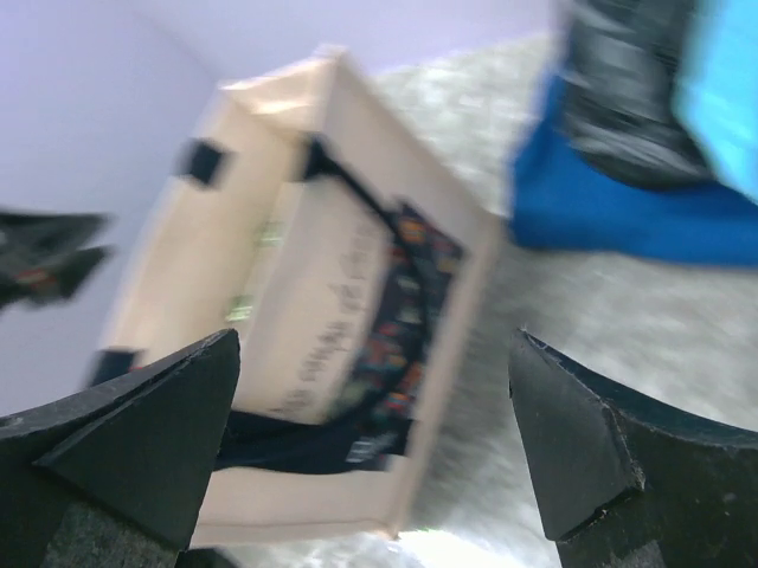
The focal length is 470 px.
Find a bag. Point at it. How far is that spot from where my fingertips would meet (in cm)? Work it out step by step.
Where the fingertips would meet: pixel (371, 339), depth ≈ 14.9 cm
Bag: pixel (333, 245), depth ≈ 30.7 cm
Forward = object depth - fingertip depth = 30.7 - 14.9 = 15.8 cm
Right of the fingertips ≈ -3.1 cm
Down from the fingertips ≈ -4.2 cm
Straight-line distance = sqrt(forward^2 + right^2 + down^2) = sqrt(15.8^2 + (-3.1)^2 + (-4.2)^2) = 16.6 cm
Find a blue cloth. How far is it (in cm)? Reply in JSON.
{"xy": [570, 207], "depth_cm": 41.9}
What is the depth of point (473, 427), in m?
0.432
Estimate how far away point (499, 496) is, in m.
0.395
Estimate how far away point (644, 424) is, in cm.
7.4
